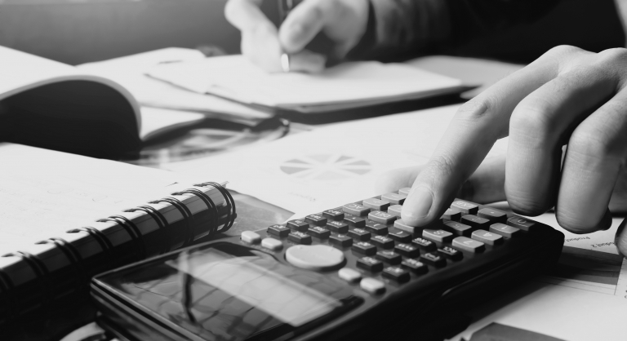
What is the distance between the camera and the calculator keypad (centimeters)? approximately 27.4 cm
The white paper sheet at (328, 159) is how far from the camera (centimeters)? approximately 40.5 cm
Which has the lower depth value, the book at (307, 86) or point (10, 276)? point (10, 276)
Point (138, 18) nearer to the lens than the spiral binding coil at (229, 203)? no
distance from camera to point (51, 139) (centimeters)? approximately 43.2 cm
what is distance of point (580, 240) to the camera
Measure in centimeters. approximately 30.3 cm
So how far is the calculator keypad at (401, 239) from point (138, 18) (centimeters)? approximately 39.0 cm
